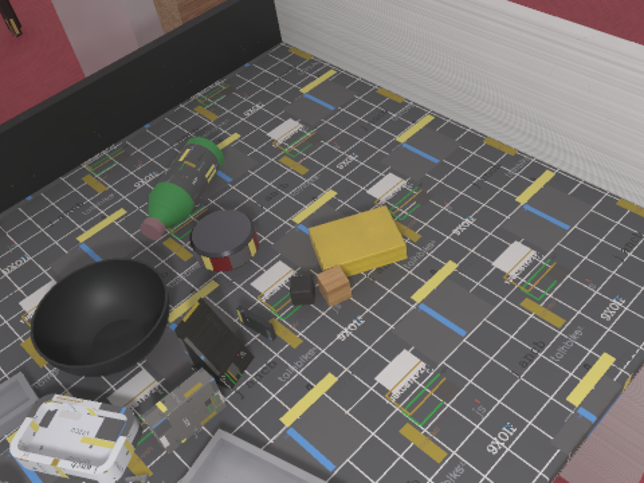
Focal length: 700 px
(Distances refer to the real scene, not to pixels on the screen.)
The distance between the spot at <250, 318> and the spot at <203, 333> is 2.7 inches.
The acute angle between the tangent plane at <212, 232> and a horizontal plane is 0°.
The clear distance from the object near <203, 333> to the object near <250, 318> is 1.1 inches.
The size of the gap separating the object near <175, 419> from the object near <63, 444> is 0.9 inches.
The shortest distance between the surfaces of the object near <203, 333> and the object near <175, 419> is 0.5 inches.
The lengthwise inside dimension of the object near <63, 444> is 4.1 inches.
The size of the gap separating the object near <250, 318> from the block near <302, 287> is 1.8 inches.
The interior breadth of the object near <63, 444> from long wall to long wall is 2.3 inches.
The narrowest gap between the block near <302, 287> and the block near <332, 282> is 0.2 inches.
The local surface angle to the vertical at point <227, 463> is 90°.
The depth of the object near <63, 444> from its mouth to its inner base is 0.7 inches.
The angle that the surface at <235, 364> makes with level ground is 61°.
